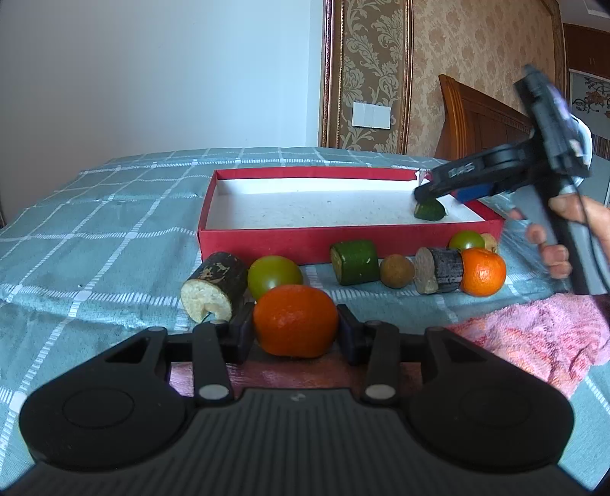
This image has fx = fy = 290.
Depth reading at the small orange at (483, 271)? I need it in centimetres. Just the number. 17.8
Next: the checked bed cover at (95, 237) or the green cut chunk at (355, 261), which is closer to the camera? green cut chunk
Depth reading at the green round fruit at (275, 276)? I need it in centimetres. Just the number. 16.7
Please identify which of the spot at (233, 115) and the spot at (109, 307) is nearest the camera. spot at (109, 307)
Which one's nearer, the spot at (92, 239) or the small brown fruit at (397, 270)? small brown fruit at (397, 270)
